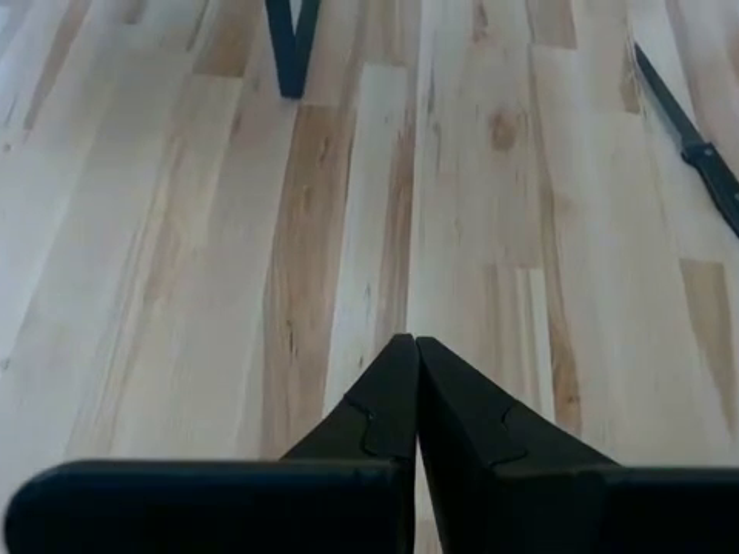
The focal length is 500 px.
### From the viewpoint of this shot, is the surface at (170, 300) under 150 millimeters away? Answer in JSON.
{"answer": false}

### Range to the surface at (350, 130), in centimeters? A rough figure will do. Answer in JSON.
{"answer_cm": 36}

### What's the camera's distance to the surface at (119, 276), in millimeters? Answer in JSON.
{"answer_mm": 303}

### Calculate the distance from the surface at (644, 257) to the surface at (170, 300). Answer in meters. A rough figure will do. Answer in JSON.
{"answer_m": 0.31}

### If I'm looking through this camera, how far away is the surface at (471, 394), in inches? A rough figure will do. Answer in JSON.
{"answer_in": 3}

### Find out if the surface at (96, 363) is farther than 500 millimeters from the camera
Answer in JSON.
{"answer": false}

